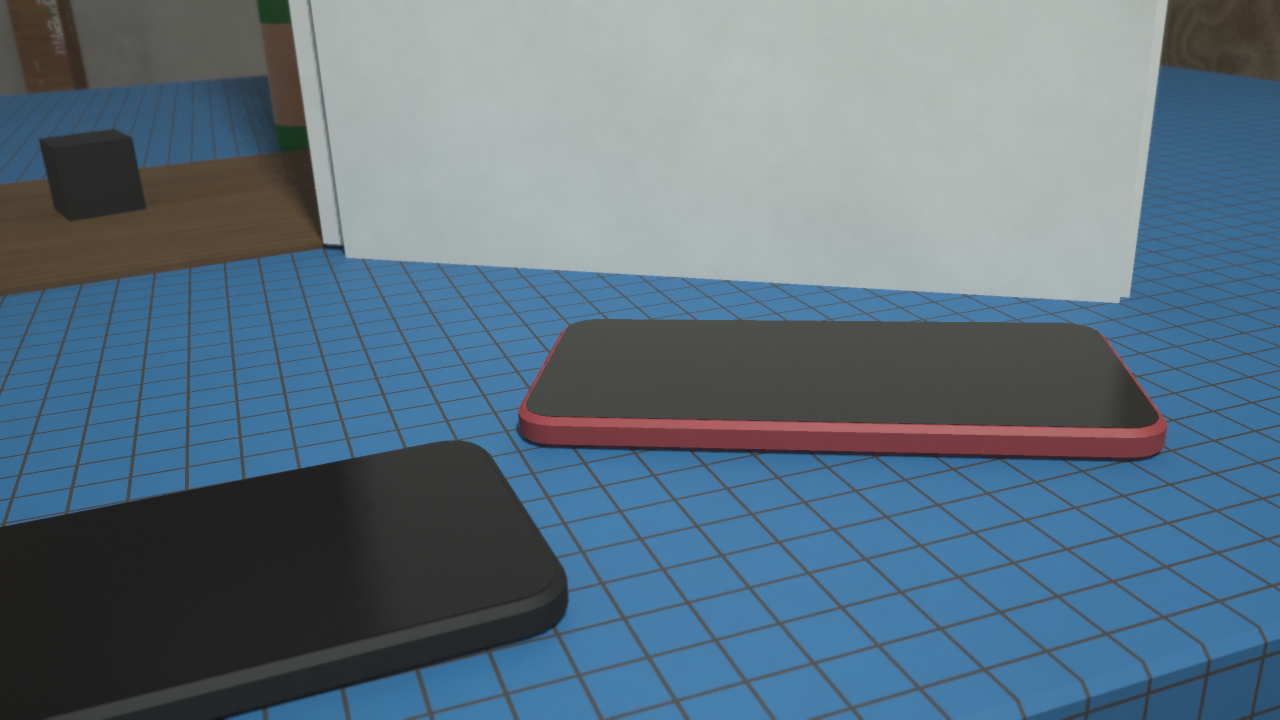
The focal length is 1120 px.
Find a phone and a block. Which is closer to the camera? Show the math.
Phone: at (842, 389), depth ≈ 28.5 cm
Block: at (92, 174), depth ≈ 50.9 cm
Depths: 28.5 < 50.9
Closer to the camera: phone
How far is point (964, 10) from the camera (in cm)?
34.5
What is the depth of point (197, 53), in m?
4.312
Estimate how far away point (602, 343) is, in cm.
32.2
